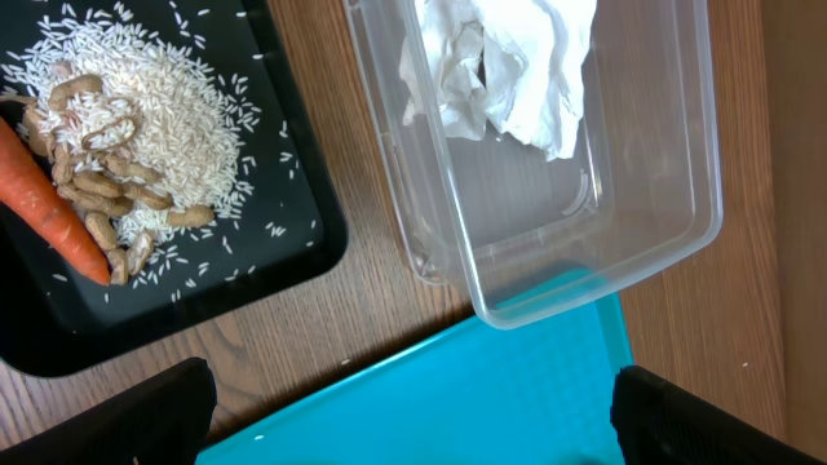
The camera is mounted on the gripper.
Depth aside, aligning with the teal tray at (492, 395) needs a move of 6.6 cm to the right and 20.7 cm down.
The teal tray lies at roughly 35.5 cm from the camera.
